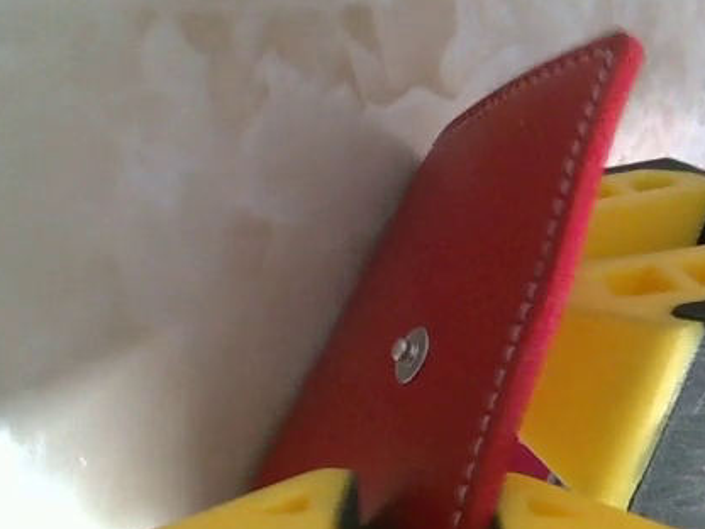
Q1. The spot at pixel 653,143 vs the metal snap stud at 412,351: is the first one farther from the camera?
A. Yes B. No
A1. A

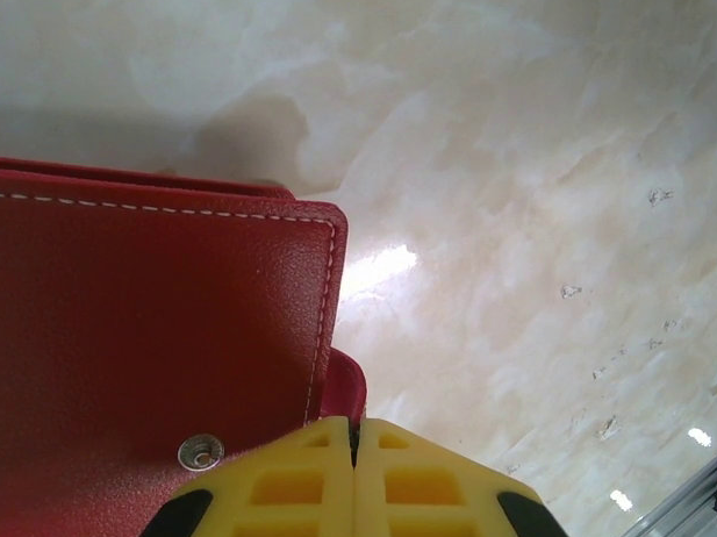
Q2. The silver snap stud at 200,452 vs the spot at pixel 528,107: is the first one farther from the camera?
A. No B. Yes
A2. A

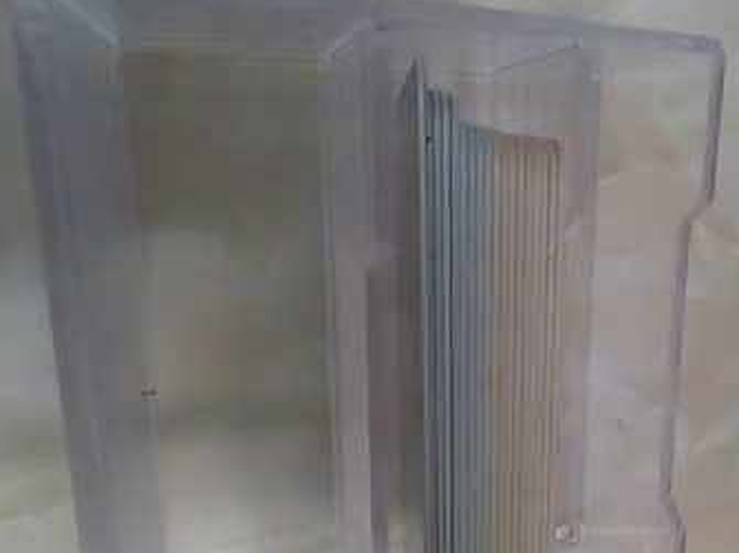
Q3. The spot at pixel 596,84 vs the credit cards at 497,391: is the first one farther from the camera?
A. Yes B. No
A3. A

